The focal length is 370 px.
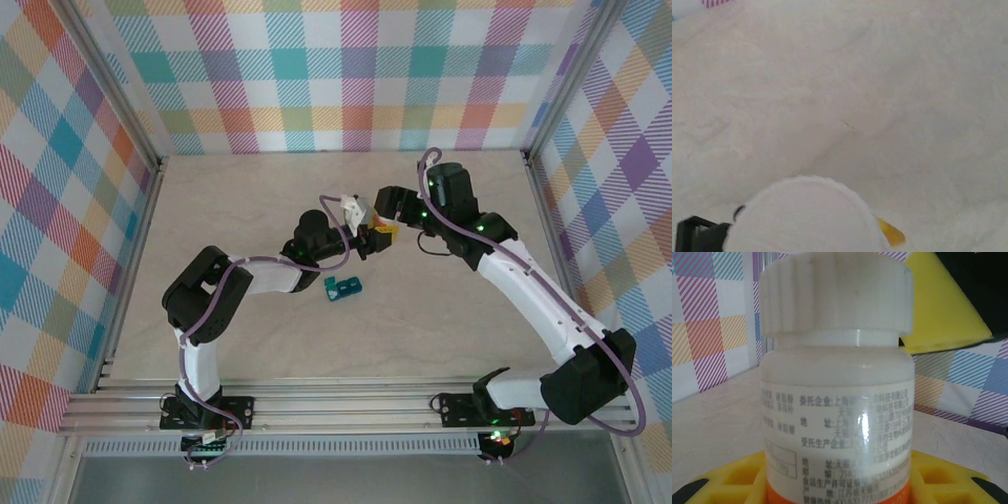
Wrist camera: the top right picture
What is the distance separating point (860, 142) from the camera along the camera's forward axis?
414 millimetres

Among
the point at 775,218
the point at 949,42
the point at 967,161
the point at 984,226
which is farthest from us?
the point at 949,42

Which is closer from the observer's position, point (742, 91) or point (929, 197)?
point (929, 197)

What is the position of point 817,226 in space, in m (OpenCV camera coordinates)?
(-0.006, 0.025, 0.091)

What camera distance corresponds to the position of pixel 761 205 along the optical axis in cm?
9.5

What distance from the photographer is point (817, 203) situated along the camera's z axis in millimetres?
94

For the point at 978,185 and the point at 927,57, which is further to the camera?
the point at 927,57

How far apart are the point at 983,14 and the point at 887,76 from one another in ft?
0.381

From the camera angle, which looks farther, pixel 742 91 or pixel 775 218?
pixel 742 91

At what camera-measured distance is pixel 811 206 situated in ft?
0.309

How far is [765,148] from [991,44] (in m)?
0.284

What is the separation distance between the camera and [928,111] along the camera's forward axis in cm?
39.1

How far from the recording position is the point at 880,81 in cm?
43.1

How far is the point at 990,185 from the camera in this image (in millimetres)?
339

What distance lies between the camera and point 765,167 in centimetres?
46.2

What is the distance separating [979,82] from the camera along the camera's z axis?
379 millimetres

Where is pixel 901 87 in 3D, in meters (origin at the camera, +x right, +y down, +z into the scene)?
(0.067, -0.042, 0.416)

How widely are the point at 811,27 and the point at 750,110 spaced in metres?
0.143

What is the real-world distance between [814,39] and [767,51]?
0.079 meters

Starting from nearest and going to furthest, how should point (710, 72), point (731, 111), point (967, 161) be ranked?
1. point (967, 161)
2. point (731, 111)
3. point (710, 72)

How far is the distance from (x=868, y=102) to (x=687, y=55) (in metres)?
0.380

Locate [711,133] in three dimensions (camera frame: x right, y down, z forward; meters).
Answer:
(-0.190, 0.011, 0.532)

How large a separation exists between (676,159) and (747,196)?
0.543ft
